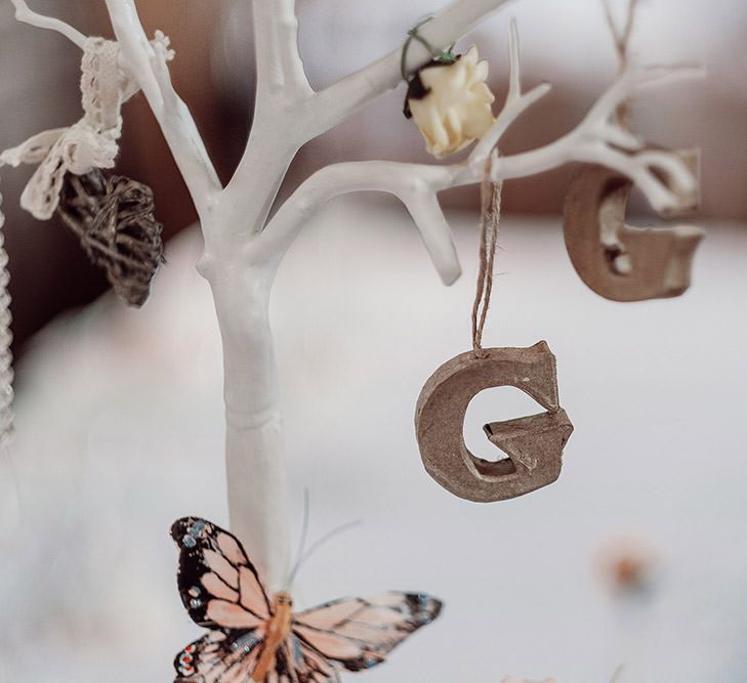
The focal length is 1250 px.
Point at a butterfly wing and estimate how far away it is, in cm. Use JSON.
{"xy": [360, 630], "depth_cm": 40.8}
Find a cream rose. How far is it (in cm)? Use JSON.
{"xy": [452, 103], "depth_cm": 35.3}
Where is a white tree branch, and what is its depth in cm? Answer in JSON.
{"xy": [432, 179], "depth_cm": 35.7}
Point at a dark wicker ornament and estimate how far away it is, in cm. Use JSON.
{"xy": [115, 229], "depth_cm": 44.9}
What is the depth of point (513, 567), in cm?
53.5
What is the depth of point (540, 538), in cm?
55.4
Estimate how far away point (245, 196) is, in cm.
39.8
